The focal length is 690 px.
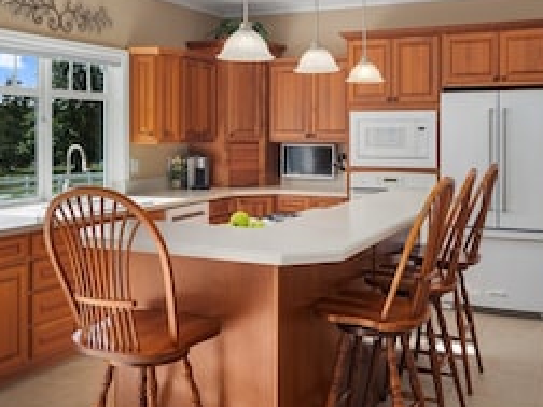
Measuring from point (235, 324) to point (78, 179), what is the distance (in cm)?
327

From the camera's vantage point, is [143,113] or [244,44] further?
[143,113]

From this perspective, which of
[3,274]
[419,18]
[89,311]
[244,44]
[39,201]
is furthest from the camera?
[419,18]

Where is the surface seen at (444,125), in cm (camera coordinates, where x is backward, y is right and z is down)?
(-553, 138, -63)

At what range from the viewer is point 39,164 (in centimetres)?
508

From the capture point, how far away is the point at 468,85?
5.49 meters

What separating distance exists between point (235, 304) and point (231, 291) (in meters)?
0.05

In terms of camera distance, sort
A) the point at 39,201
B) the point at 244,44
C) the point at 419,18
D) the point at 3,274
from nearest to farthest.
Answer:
the point at 244,44 < the point at 3,274 < the point at 39,201 < the point at 419,18

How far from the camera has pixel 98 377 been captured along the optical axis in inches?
165

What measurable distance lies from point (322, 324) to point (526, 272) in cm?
307

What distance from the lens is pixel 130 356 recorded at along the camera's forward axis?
7.29 feet

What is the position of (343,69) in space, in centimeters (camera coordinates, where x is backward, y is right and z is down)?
(-619, 65, -121)

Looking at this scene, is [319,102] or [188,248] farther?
[319,102]

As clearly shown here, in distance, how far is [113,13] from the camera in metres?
5.56

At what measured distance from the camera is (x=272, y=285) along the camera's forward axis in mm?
2472

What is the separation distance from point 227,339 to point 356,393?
1021 mm

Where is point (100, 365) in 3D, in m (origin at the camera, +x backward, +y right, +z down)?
(-4.42, -1.09, 1.02)

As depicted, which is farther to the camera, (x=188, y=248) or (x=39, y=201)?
(x=39, y=201)

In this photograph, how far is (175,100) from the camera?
5940mm

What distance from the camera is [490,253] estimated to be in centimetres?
551

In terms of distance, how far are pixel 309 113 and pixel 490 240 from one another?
2028mm

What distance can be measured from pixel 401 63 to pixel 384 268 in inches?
107

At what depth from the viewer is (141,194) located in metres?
5.95
